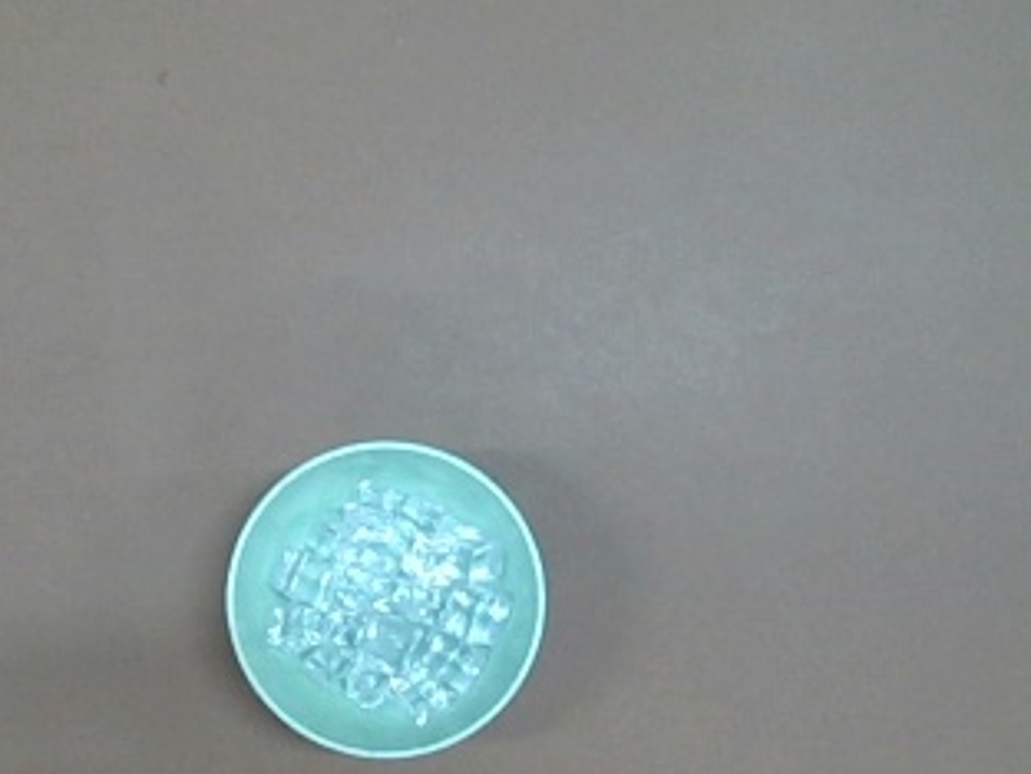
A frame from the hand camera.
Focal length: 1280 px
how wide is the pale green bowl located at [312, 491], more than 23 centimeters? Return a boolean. False
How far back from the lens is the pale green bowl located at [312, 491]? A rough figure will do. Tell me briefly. 55 centimeters.
